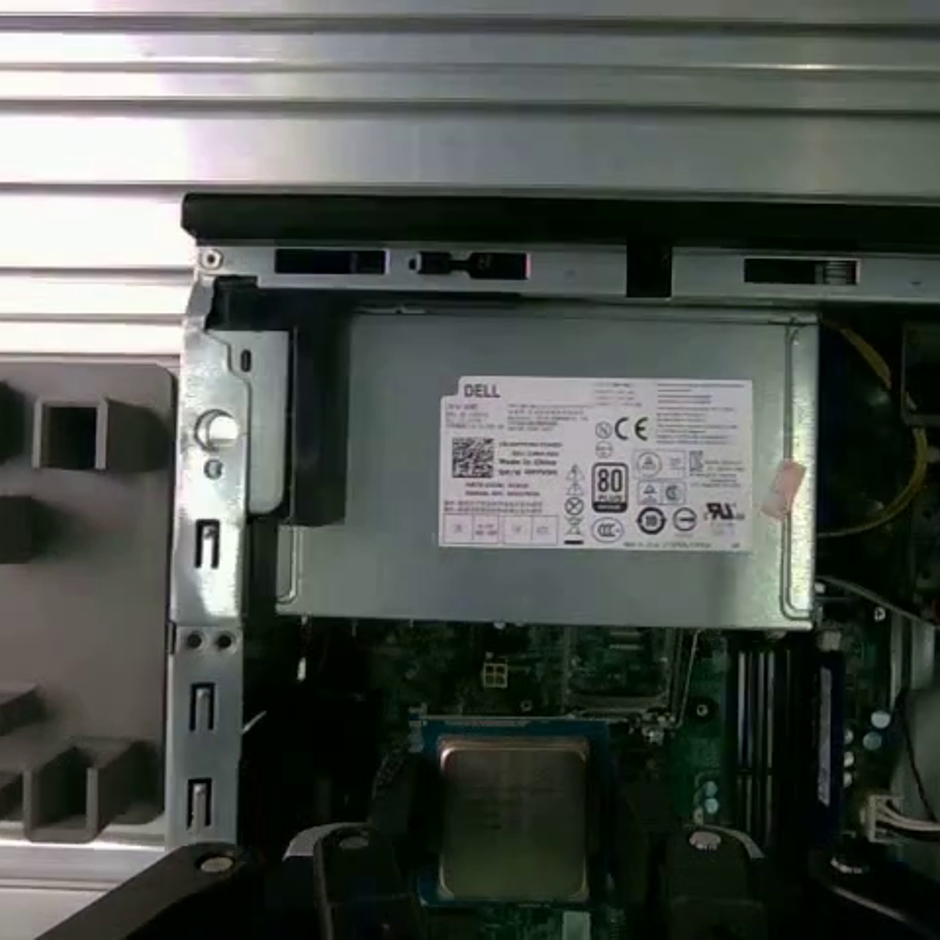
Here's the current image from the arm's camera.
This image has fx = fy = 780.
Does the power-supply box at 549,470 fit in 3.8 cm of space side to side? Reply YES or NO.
NO
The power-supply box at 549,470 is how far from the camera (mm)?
193
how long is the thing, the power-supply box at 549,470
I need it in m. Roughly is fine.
0.12
